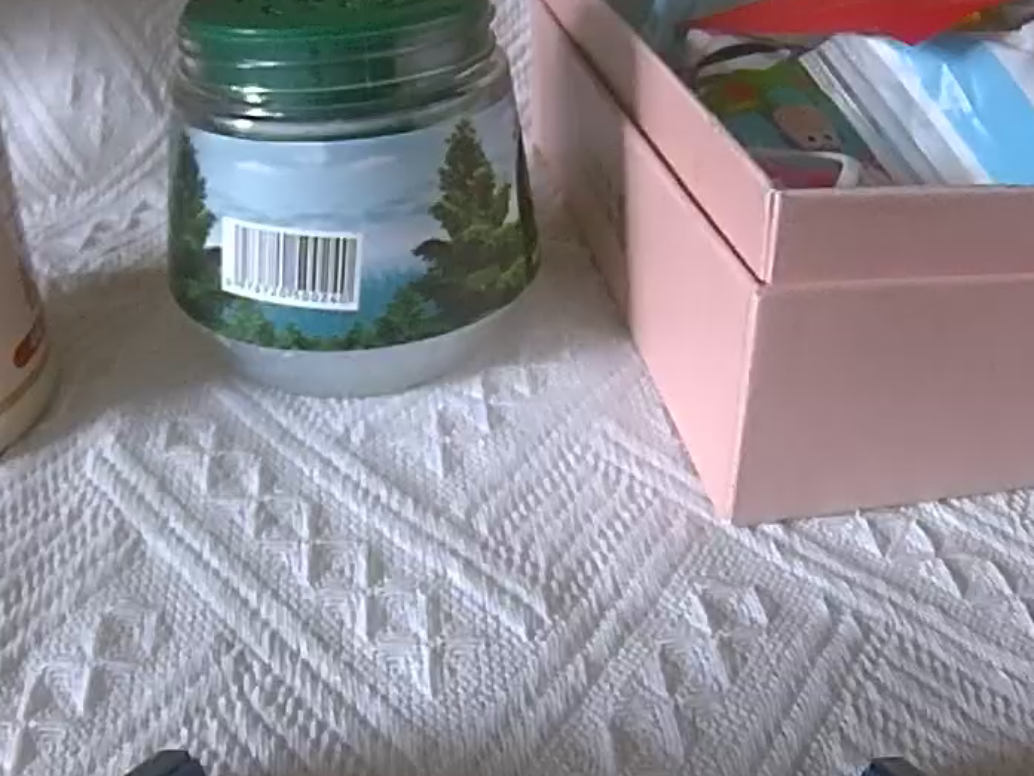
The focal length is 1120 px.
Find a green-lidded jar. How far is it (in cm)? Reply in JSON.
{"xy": [354, 229], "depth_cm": 20.3}
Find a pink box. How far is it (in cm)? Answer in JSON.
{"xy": [898, 344], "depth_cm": 17.8}
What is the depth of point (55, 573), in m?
0.19
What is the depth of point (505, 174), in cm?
21.9
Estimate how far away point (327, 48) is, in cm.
18.9
